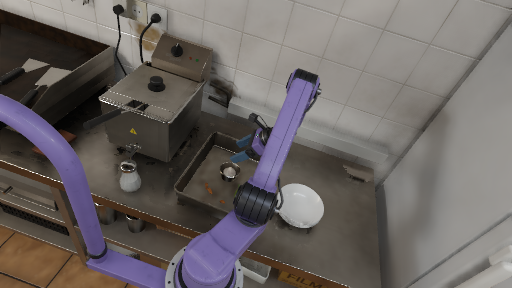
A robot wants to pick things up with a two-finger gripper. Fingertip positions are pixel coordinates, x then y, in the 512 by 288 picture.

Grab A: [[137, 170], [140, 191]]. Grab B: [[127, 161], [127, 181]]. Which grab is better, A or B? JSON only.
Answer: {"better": "B", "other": "finger_hits_object"}

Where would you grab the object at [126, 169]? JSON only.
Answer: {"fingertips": [[117, 172], [140, 169]]}

